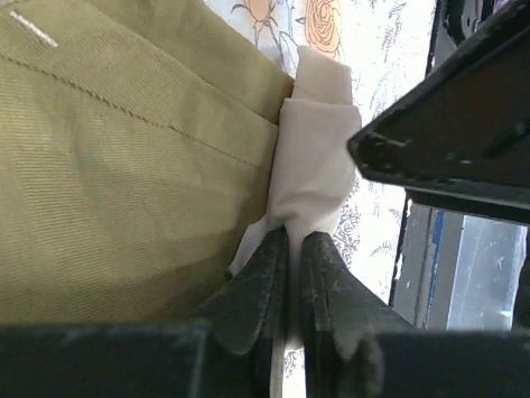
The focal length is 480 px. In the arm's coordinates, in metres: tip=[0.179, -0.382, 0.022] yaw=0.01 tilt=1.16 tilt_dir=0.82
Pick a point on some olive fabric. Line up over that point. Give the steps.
Olive fabric: at (55, 103)
Where the gripper would land: (282, 239)
Offset right in the image ~ -0.074 m
Offset up in the image ~ 0.042 m
Image right, in the arm's axes = (cos(yaw), sin(yaw)) = (cos(0.01), sin(0.01)) = (1.000, 0.010)
Image up, in the arm's axes = (-sin(yaw), cos(yaw)) = (-0.010, 1.000)
Move = offset right * image right + offset up * image up = -0.074 * (1.000, 0.010) + 0.042 * (-0.010, 1.000) = (-0.074, 0.041) m
Goal = tip + move = (0.179, -0.382) + (-0.074, 0.041) = (0.105, -0.341) m
Distance to move = sqrt((-0.074)**2 + 0.041**2) = 0.085 m
Lined up before moving (within 0.02 m)? 0.085 >= 0.02, so no
